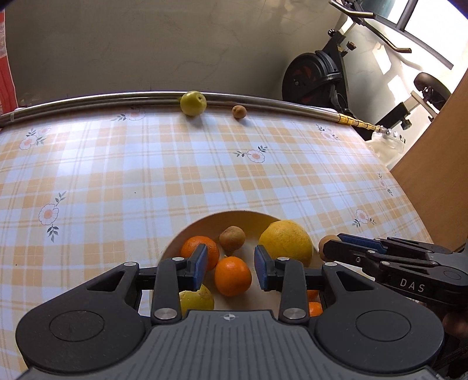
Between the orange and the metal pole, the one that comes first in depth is the orange.
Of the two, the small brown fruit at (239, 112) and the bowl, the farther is the small brown fruit.
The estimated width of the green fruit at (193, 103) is 48 millimetres.
